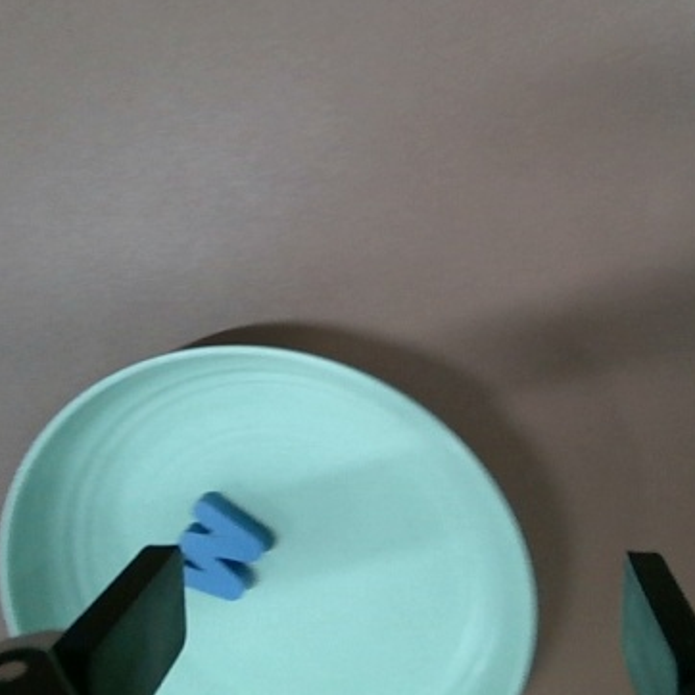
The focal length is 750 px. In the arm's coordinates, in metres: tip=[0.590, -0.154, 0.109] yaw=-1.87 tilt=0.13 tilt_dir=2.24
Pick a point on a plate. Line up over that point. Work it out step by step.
Plate: pixel (379, 640)
Going straight down, the gripper lands at: (441, 435)
Error right in the picture ≈ -0.028 m
Error up in the picture ≈ -0.093 m
Picture right, in the arm's axes = (cos(yaw), sin(yaw)) = (cos(-1.87), sin(-1.87)) = (-0.295, -0.956)
Picture up, in the arm's axes = (-sin(yaw), cos(yaw)) = (0.956, -0.295)
Move = error right × picture right + error up × picture up = -0.028 × (-0.295, -0.956) + (-0.093) × (0.956, -0.295) = (-0.081, 0.054) m
Goal = tip + move = (0.590, -0.154) + (-0.081, 0.054) = (0.509, -0.100) m
Distance to move = √((-0.081)² + 0.054²) = 0.097 m
Lined up before the move (within 0.02 m)? 0.097 ≥ 0.02, so no
